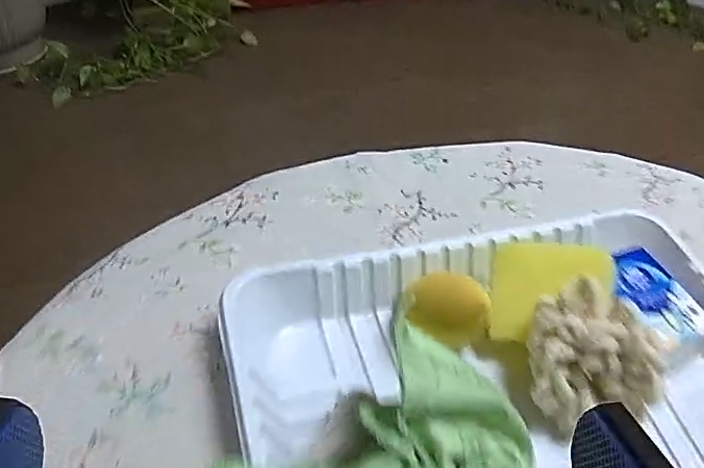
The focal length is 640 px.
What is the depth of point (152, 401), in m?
0.296
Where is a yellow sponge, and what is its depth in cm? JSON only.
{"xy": [545, 284], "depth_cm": 31.2}
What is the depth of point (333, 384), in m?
0.306
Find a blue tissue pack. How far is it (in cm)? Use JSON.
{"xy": [659, 294], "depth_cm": 30.9}
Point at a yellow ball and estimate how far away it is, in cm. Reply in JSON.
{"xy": [451, 305], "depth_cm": 30.0}
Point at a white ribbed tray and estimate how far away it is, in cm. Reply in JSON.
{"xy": [298, 372], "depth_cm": 31.1}
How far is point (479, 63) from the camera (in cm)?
159.5
